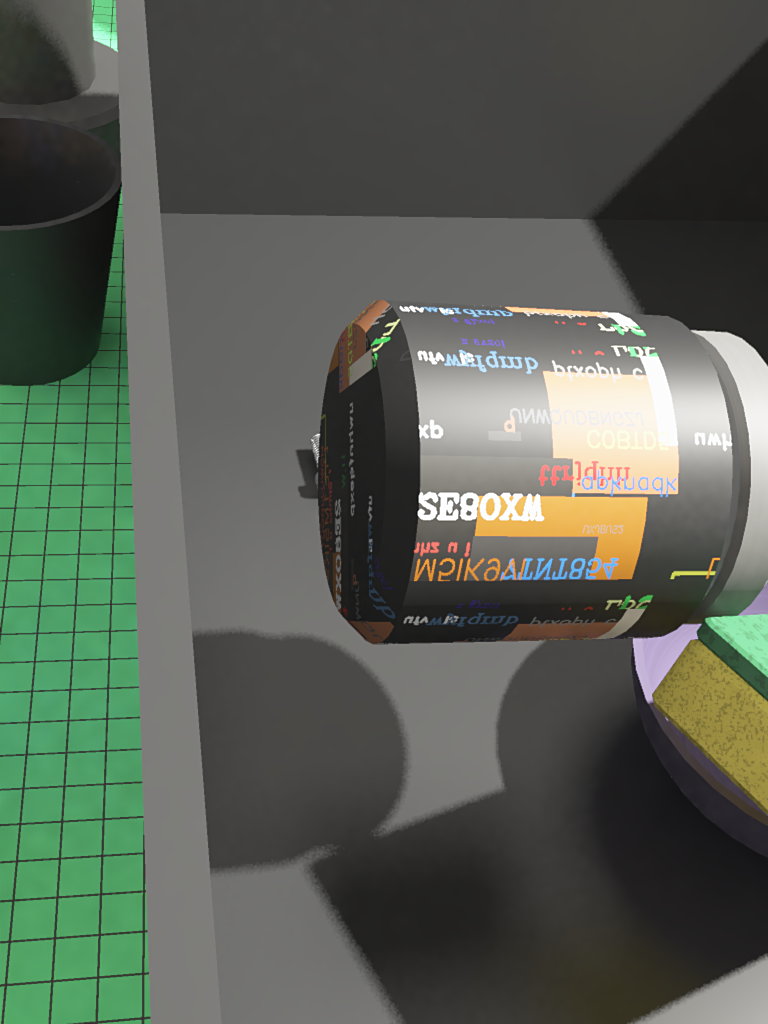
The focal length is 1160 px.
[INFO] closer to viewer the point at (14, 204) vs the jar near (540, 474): the jar near (540, 474)
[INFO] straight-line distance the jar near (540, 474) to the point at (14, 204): 13.5 inches
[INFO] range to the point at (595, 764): 15.4 inches
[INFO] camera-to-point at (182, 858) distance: 4.5 inches
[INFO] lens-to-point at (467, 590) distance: 10.3 inches
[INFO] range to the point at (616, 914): 13.9 inches
